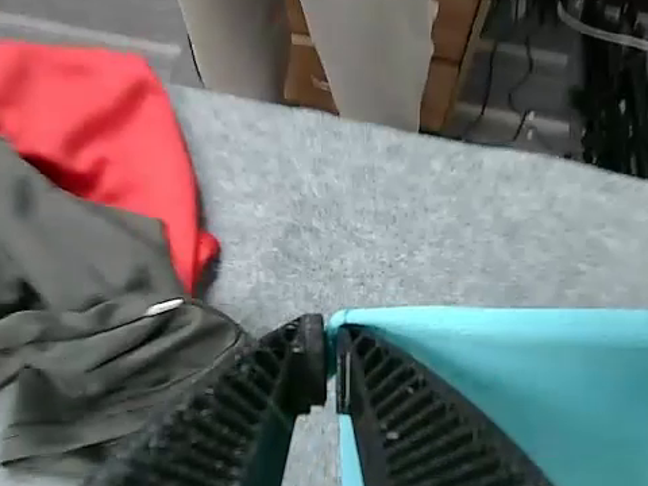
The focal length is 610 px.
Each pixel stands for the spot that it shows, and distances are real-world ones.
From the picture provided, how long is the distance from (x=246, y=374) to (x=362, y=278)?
28.6 cm

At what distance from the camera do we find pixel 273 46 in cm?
75.2

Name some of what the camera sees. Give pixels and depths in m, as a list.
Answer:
- crumpled dark grey shirt [41, 280]: 0.333 m
- red shirt [93, 131]: 0.421 m

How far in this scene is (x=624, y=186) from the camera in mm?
435

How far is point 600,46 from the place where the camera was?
1306 mm

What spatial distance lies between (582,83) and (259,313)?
3.876 feet

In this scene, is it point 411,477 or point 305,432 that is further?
point 305,432

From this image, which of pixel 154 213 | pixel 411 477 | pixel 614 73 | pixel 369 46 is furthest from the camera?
pixel 614 73

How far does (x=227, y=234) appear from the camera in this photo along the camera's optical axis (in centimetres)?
41.0

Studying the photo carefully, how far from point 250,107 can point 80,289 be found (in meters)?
0.205

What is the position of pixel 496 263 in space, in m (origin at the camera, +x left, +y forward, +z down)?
(-0.114, 0.402, 0.014)

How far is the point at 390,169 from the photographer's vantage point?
44.0cm

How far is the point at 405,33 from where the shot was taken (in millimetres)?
674

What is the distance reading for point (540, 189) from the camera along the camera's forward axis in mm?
433

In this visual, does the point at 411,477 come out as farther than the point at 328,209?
No

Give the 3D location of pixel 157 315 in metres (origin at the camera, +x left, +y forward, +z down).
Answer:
(0.084, 0.315, 0.036)

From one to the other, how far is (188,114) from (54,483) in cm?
26.2

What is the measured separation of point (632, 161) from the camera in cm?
110.5
